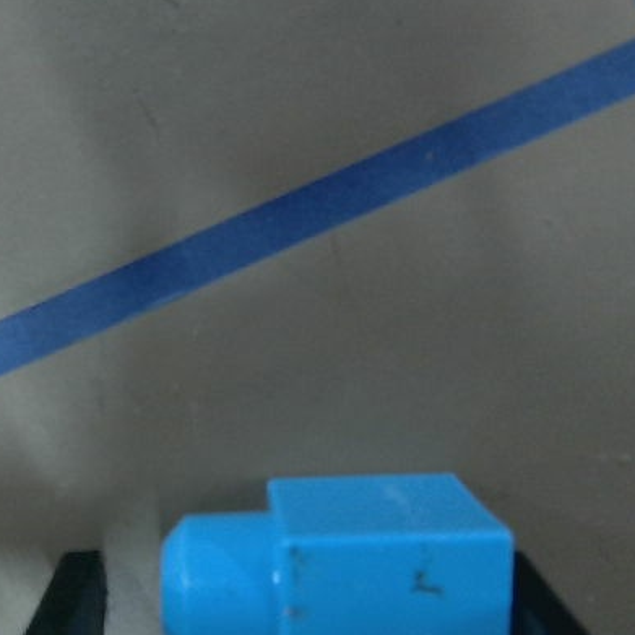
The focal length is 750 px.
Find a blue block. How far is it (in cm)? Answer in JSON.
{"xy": [369, 582], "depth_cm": 12.1}
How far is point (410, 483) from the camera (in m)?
0.148
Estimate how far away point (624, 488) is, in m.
0.155
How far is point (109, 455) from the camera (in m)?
0.149
